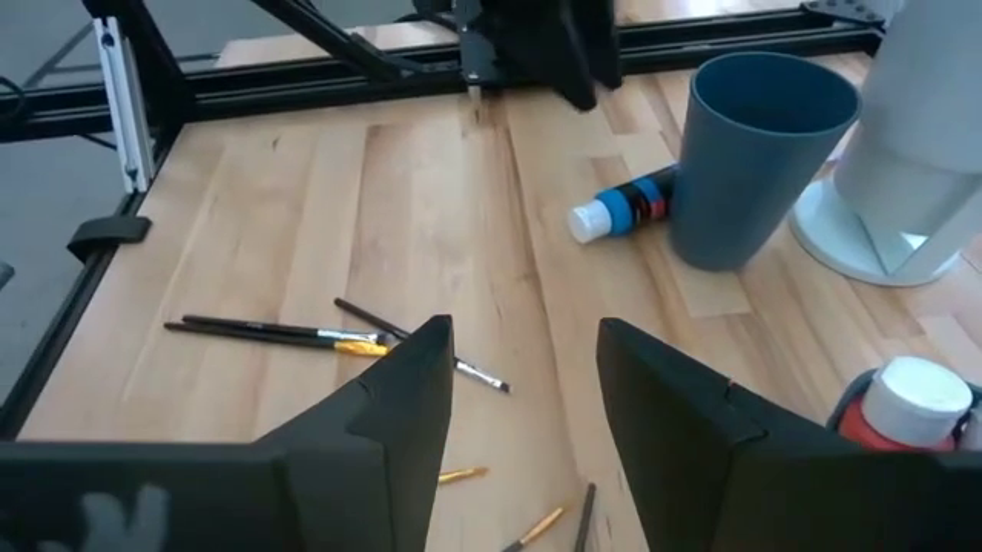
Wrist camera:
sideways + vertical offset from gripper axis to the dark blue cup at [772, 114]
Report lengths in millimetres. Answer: 163 millimeters to the right, 44 millimeters up.
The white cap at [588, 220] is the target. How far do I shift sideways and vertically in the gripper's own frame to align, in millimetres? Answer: 60 millimeters to the right, 29 millimeters down.
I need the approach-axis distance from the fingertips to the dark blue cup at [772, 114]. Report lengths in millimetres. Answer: 222 millimeters.
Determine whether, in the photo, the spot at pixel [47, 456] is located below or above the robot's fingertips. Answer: Below.
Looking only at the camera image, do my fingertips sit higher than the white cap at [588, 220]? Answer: No.
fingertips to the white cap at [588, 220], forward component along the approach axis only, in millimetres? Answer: 247 millimeters.
